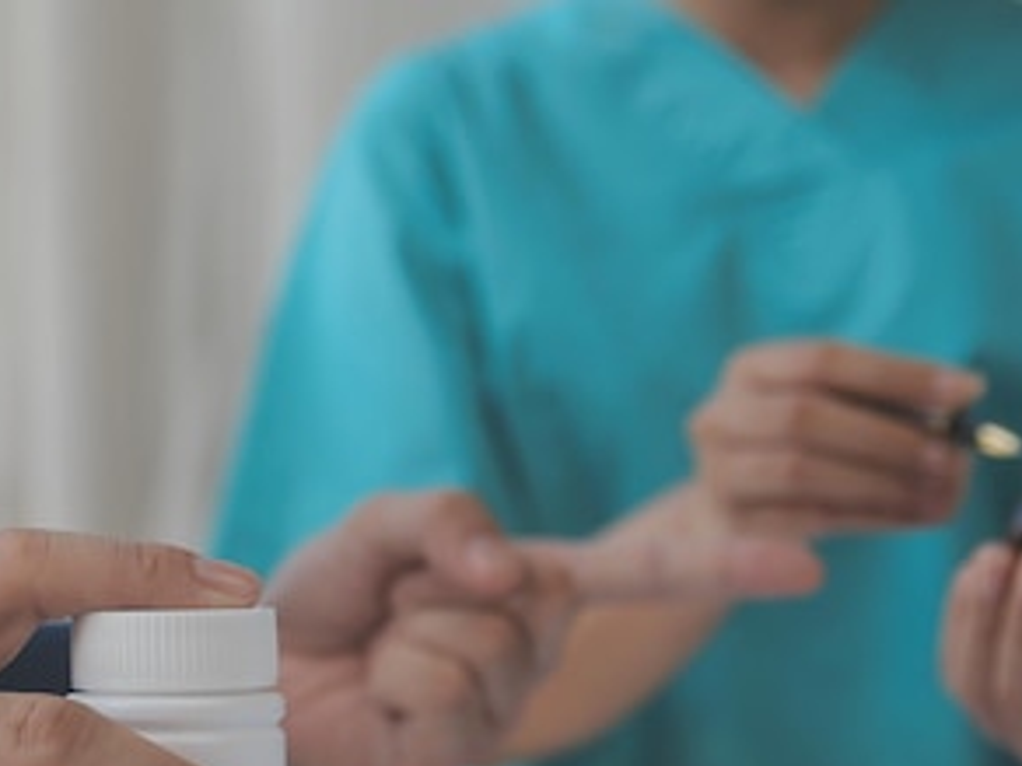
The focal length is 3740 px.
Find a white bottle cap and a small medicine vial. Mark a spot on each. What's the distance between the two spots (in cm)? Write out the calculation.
White bottle cap: at (176, 652), depth ≈ 72.5 cm
Small medicine vial: at (222, 739), depth ≈ 72.9 cm
Offset in the image plane ≈ 1.9 cm
Depth offset = 72.9 − 72.5 = 0.4 cm
Distance = √(offset in the image plane² + depth offset²) = √(1.9² + 0.4²) = 1.9 cm
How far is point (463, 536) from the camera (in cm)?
112.4
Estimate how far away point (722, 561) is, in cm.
116.5
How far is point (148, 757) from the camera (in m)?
0.71
